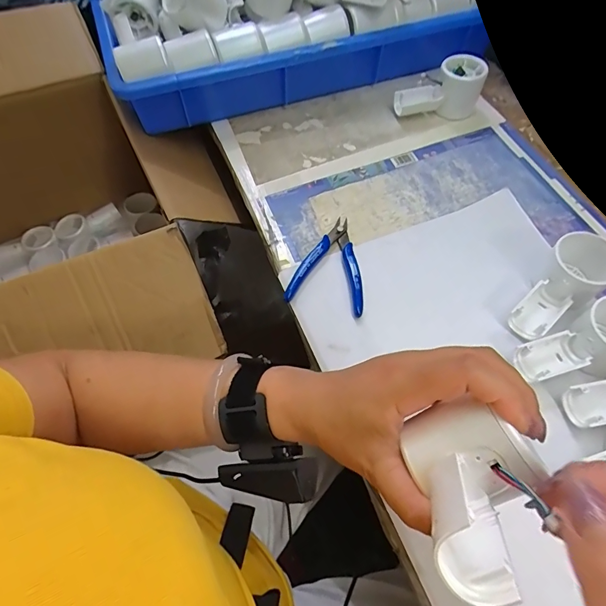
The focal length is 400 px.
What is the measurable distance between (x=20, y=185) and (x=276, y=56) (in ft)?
2.040

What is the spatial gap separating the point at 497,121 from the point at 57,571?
2.101 ft

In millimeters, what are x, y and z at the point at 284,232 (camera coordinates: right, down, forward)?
(-22, -81, 457)

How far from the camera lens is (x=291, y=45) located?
1.655 feet

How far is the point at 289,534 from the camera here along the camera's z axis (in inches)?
20.20

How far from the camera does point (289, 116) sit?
55.9 cm

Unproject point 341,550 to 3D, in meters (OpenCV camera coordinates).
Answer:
(0.048, 0.313, 0.499)

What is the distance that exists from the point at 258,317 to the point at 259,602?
627mm

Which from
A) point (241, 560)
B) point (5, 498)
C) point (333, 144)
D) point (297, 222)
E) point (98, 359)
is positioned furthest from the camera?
point (333, 144)

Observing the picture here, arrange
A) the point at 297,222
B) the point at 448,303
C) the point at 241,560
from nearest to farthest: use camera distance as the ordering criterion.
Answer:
1. the point at 241,560
2. the point at 448,303
3. the point at 297,222

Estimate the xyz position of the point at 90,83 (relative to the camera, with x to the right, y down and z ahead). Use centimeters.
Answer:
(-31.7, -32.7, 58.9)

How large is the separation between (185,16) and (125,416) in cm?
47.6

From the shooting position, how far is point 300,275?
16.39 inches

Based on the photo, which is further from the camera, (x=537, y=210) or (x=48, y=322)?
(x=537, y=210)

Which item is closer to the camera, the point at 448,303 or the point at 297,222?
the point at 448,303

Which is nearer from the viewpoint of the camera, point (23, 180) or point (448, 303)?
point (448, 303)

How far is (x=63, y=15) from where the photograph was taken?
590mm

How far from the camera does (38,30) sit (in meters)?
0.608

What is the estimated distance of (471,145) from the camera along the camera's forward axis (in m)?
0.520

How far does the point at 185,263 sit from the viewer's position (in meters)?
0.444

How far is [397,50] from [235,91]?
9.11 inches

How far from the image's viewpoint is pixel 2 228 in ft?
2.904

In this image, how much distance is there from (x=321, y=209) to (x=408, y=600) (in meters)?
0.452
